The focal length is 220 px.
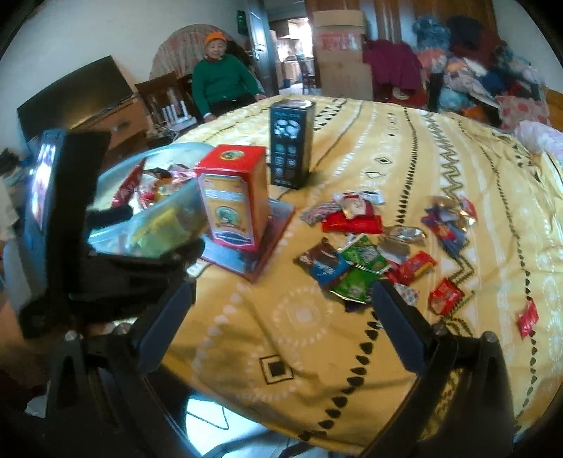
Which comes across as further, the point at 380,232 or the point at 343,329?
the point at 380,232

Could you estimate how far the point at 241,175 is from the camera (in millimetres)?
243

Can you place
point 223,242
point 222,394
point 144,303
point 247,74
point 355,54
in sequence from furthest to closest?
point 247,74, point 355,54, point 223,242, point 222,394, point 144,303

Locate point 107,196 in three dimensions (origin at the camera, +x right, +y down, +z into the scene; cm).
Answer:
(-44.4, -7.2, 43.0)

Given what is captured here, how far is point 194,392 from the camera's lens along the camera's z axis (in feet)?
0.662

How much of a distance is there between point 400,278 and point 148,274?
308 mm

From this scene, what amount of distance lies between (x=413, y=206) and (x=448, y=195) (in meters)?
0.132

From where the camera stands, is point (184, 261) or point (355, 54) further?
point (355, 54)

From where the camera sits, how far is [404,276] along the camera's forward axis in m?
0.269

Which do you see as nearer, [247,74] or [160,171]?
[160,171]

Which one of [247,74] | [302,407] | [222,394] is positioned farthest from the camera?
[247,74]

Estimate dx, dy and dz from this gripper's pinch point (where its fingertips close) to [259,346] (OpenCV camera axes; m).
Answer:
(-0.023, 0.112, 0.102)

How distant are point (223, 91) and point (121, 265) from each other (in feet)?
5.942

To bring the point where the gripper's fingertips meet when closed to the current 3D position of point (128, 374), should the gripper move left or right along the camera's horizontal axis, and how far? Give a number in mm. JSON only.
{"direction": "left", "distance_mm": 55}

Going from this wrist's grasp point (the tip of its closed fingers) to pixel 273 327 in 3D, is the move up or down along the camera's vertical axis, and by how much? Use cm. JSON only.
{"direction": "down", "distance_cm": 9.1}

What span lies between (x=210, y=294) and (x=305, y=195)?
10.73 inches

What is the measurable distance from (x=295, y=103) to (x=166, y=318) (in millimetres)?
439

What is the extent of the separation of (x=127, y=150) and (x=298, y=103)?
120.4 cm

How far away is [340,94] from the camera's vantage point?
1458 mm

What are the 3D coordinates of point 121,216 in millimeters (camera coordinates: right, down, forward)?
(-165, -8, 184)

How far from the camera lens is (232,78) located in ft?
4.831

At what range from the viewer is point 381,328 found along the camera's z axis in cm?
22.7

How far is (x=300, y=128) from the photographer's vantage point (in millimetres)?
384

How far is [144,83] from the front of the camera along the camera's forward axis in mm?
1230

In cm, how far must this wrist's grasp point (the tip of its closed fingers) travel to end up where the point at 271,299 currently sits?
16.6

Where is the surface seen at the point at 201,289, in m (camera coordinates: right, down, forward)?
(-0.106, 0.092, 0.278)

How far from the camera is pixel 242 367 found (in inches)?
8.53
